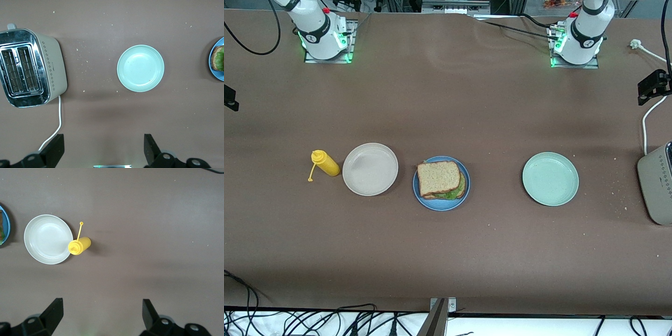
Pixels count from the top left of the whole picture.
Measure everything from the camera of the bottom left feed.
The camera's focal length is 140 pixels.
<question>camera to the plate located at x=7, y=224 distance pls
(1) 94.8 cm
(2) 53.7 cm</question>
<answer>(2) 53.7 cm</answer>
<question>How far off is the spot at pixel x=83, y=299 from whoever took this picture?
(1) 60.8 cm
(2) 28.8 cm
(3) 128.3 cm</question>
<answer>(1) 60.8 cm</answer>
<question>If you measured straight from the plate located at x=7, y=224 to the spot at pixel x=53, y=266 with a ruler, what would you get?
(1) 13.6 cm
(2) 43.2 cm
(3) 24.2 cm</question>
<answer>(3) 24.2 cm</answer>
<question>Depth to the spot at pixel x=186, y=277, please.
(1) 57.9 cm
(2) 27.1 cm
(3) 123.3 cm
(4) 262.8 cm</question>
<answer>(1) 57.9 cm</answer>
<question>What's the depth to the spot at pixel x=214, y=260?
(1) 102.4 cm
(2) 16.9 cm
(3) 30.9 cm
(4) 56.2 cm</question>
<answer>(4) 56.2 cm</answer>
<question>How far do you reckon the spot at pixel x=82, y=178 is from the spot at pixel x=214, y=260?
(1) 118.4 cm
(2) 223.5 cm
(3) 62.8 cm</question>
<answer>(3) 62.8 cm</answer>
